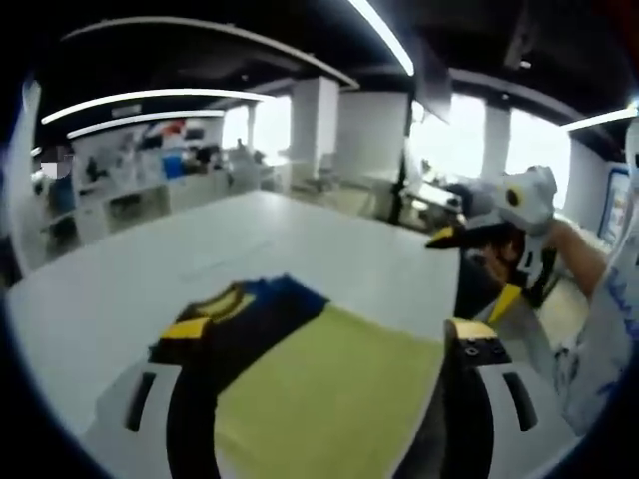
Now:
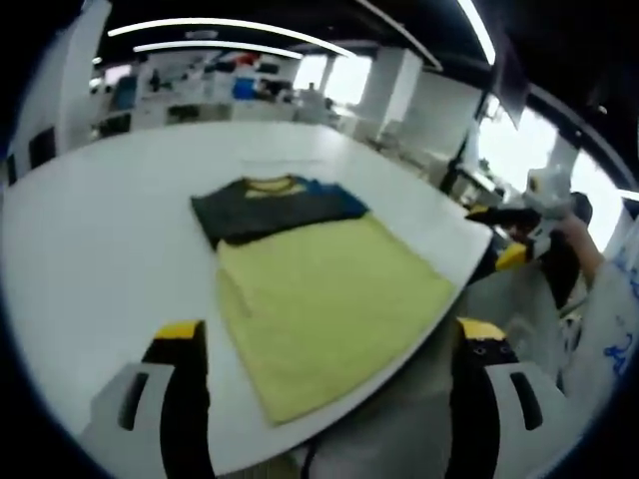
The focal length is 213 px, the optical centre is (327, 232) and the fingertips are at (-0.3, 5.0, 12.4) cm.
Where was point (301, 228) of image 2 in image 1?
[265, 354]
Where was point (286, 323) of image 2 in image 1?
[286, 460]
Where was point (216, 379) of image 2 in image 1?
out of view
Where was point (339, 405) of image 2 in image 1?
out of view
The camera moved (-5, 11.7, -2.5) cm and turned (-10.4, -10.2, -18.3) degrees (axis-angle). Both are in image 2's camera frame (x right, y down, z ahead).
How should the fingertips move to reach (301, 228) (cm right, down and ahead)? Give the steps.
Same point in image 1: (265, 354)
Lens distortion: too large to triangulate
Depth ≈ 37.3 cm
Right of the camera = (x - centre x) · depth / focal length = (301 - 327) · 37.3 / 213 = -4.6 cm
Down from the camera = (y - centre y) · depth / focal length = (228 - 232) · 37.3 / 213 = -0.7 cm
From the fingertips = (right, down, depth) - fingertips = (-4.6, -0.7, 37.3) - (-0.3, 5.0, 12.4) = (-4.3, -5.7, 24.9) cm
Would the fingertips close on that exact spot? no
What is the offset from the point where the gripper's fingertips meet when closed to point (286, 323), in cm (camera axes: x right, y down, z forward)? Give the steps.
Same point in image 1: (286, 460)
Lens distortion: too large to triangulate
Depth ≈ 22.2 cm
Right of the camera ≈ -4.7 cm
Down from the camera ≈ 10.3 cm
From the fingertips = (right, down, depth) - fingertips = (-4.7, 10.3, 22.2) - (-0.3, 5.0, 12.4) = (-4.4, 5.3, 9.8) cm
Would the fingertips close on that exact spot? no
